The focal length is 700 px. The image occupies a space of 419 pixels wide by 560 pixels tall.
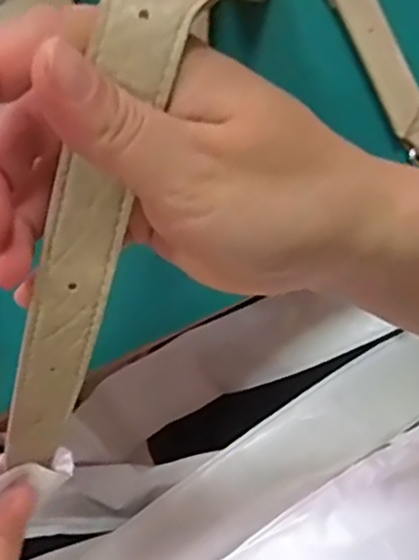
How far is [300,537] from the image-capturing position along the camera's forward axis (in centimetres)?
35.8

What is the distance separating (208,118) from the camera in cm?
19.1

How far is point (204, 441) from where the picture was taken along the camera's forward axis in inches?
35.86

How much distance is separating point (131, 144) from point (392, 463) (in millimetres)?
329

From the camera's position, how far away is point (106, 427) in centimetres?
53.7

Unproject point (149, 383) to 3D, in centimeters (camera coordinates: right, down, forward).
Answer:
(-4.9, 8.4, 55.6)

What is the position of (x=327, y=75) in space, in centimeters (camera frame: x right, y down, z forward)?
(7.1, -12.6, 47.2)

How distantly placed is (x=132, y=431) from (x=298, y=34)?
305mm

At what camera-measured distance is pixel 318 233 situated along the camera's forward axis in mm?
202

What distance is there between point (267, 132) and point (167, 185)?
0.098ft

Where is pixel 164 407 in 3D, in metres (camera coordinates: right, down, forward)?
(-0.036, 0.104, 0.553)

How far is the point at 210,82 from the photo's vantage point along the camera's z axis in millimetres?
194

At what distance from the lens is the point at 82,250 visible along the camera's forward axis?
0.210m

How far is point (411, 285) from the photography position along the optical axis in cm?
23.9

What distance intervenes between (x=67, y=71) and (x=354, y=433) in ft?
1.227

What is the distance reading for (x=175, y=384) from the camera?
55.9 cm
